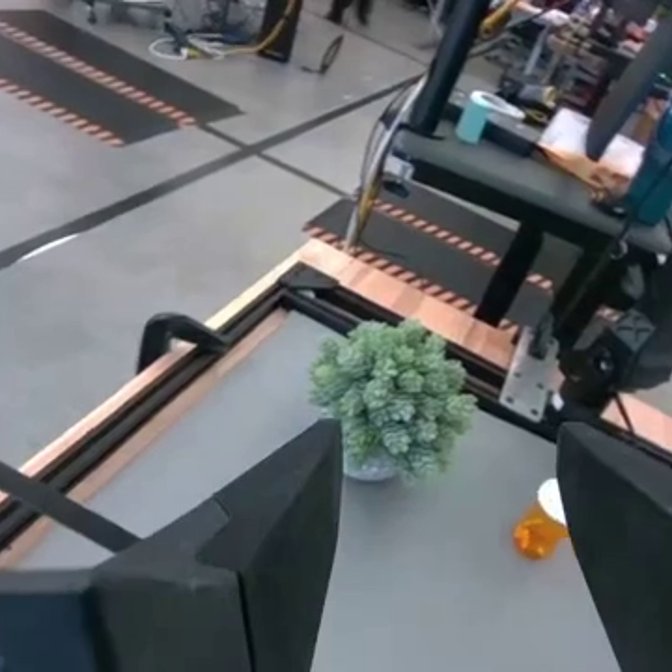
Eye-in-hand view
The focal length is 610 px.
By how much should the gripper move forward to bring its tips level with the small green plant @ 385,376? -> It's 13.6 inches.
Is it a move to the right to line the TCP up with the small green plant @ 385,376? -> nope
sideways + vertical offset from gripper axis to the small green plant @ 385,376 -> Go 0.8 inches to the left and 5.3 inches down.
